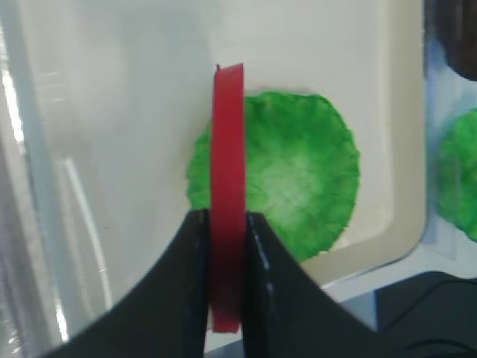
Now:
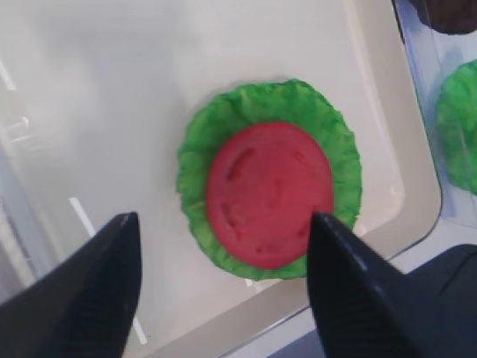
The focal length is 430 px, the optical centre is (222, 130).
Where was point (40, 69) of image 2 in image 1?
[85, 41]
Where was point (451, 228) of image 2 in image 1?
[429, 254]
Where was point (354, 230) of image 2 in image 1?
[339, 240]
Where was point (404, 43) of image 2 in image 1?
[425, 80]
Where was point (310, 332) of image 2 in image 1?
hidden
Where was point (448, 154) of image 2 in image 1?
[441, 188]
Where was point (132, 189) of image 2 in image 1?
[146, 165]
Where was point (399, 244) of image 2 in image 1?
[377, 260]
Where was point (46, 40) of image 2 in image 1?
[95, 15]
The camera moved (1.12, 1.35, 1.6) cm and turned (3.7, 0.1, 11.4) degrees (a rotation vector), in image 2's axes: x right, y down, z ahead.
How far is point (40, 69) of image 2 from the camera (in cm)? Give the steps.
Match in image 1: (85, 41)
Lens distortion: small
Corrected for the turn = (85, 41) rotated by (-3.7, -0.1, -11.4) degrees = (73, 98)
Disparity in x = 73 - 40 = 33 px
Pixels from centre = 73 - 222 = -149 px
Depth = (focal length · move right - pixels from centre · move ahead) / disparity = (430 · 1.12 - (-149) · 1.6) / 33 = (481.6 - (-238.4)) / 33 = 720 / 33 = 21.8 cm
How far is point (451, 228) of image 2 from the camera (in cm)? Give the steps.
Match in image 1: (429, 254)
Lens distortion: small
Corrected for the turn = (429, 254) rotated by (-3.7, -0.1, -11.4) degrees = (455, 240)
Disparity in y = 240 - 228 = 12 px
Pixels from centre = 240 - 130 = 110 px
Depth = (focal length · move down - pixels from centre · move ahead) / disparity = (430 · 1.35 - 110 · 1.6) / 12 = (580.5 - 176) / 12 = 404.5 / 12 = 33.7 cm
